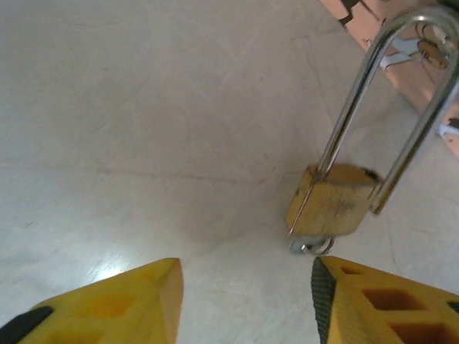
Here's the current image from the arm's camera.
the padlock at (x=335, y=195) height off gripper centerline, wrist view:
Up: 1.6 cm
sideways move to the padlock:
Right: 3.0 cm
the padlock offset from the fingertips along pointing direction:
2.0 cm
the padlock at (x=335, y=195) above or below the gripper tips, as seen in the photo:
Above
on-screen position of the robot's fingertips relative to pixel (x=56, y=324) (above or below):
Above
